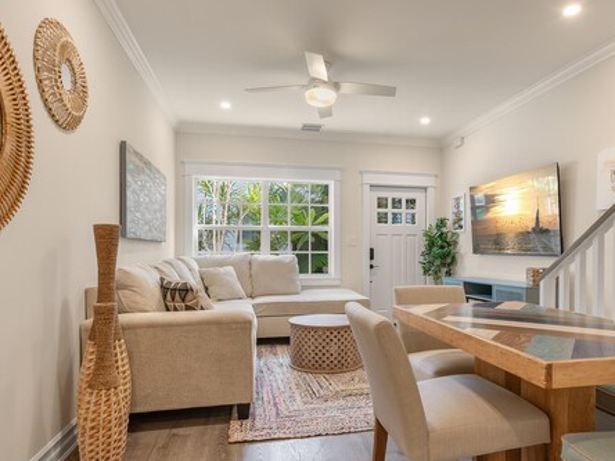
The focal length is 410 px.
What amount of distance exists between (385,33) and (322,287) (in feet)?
11.1

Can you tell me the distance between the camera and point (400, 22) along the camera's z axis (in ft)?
9.68

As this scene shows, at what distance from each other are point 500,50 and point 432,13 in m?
0.84

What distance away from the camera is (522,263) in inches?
159

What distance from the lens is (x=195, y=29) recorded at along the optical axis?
10.4 feet

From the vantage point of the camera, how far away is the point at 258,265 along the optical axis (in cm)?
519

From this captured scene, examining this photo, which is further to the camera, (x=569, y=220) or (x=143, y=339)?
(x=569, y=220)

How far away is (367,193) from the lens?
5.79 m

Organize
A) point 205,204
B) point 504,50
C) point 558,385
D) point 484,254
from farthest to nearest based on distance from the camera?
point 205,204 → point 484,254 → point 504,50 → point 558,385

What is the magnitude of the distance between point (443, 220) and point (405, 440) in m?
4.64

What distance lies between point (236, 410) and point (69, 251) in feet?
4.38

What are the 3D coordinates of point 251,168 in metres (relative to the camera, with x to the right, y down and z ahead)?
(-0.71, -0.80, 5.56)

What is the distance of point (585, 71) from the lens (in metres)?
3.38

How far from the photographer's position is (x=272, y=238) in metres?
5.76

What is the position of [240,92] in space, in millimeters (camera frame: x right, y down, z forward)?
(-657, -1379, 4327)

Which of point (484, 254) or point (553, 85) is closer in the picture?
point (553, 85)

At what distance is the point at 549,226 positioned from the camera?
364 centimetres

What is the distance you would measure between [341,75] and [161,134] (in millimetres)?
2059

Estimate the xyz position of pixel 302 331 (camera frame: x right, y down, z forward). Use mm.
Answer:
(-33, 864, 3488)

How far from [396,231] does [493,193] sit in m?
1.70

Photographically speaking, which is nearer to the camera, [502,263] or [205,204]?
[502,263]

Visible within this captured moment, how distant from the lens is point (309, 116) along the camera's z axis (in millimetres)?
5040

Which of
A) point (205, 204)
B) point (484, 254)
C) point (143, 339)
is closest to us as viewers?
point (143, 339)
